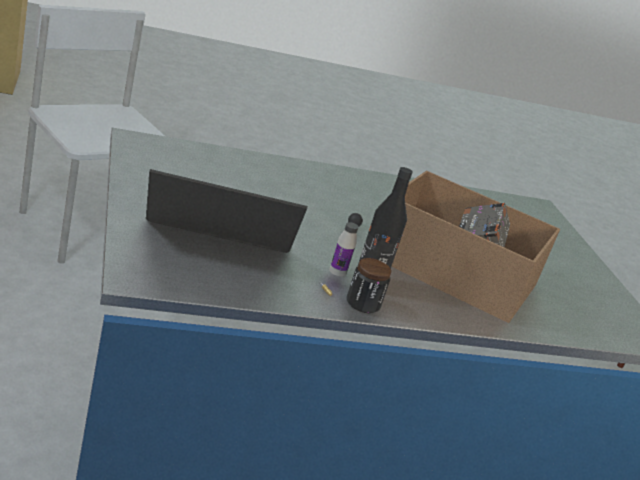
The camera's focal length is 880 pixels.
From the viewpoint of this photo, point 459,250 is 2.10 m away.
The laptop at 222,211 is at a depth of 1.99 m.
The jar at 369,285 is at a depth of 1.93 m.
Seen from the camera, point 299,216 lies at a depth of 1.96 m.
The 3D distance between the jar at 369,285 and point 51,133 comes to 1.73 m.
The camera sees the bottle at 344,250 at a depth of 2.05 m.
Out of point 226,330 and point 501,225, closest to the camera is point 226,330.
